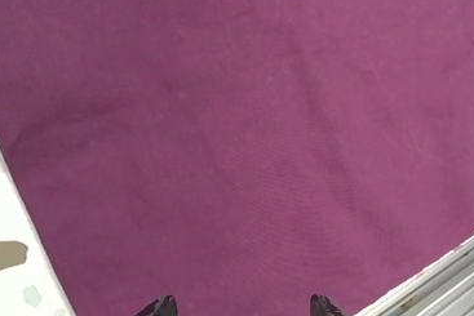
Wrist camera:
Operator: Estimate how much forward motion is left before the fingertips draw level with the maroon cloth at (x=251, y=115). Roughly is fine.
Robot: 13 centimetres
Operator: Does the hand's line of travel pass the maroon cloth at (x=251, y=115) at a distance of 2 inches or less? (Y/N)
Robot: Y
